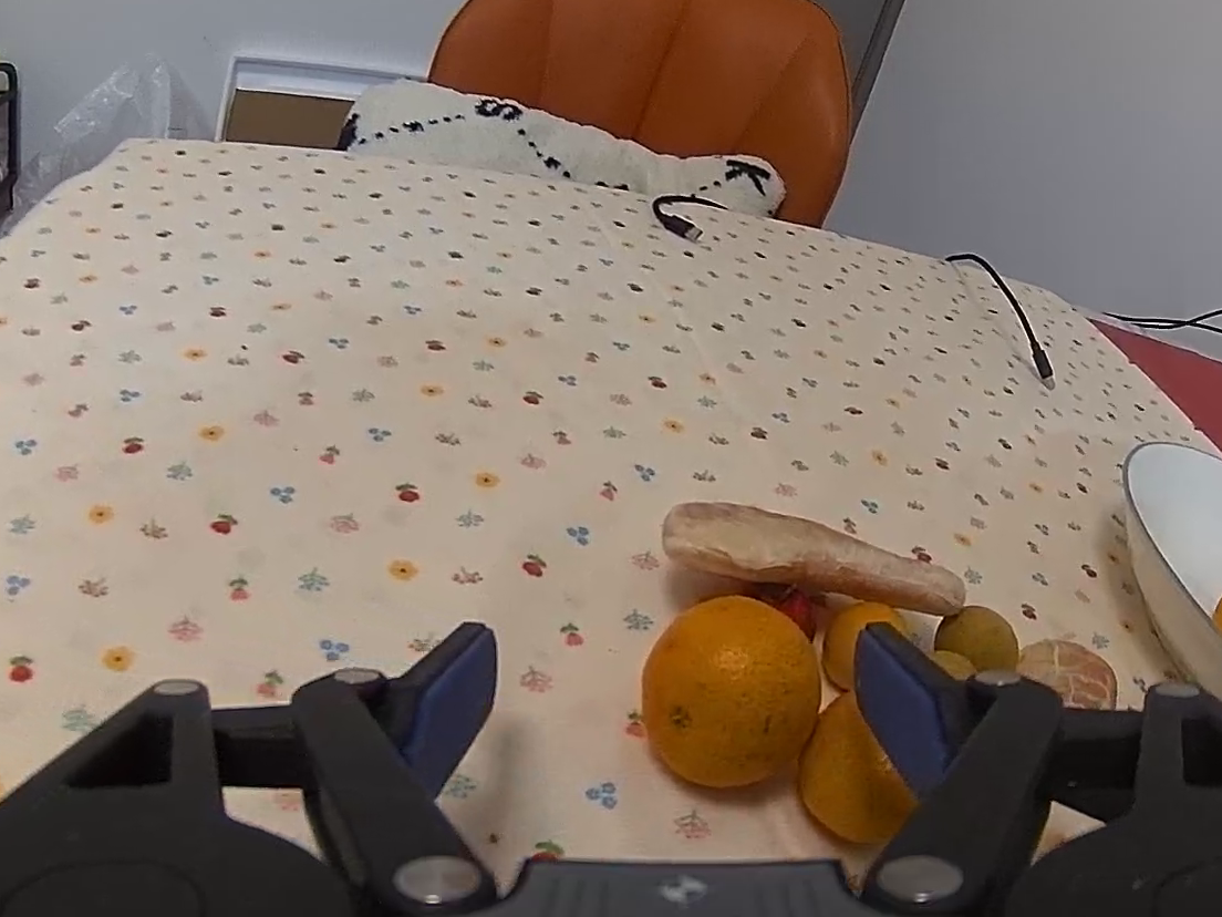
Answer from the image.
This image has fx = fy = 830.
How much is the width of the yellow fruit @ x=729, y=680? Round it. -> 0.04 metres
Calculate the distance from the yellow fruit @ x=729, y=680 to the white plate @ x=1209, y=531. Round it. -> 0.31 metres
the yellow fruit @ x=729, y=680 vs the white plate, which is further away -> the white plate
